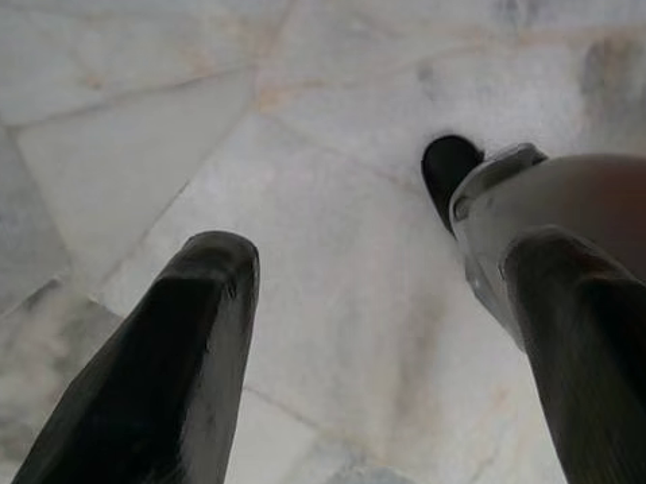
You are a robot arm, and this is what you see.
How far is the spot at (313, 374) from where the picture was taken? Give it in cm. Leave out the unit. 66.9
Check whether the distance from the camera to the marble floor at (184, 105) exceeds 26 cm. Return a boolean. True
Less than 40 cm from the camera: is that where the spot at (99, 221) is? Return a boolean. False
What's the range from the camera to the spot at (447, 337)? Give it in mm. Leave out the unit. 626
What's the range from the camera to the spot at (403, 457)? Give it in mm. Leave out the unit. 664
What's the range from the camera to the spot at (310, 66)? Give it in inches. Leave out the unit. 24.1
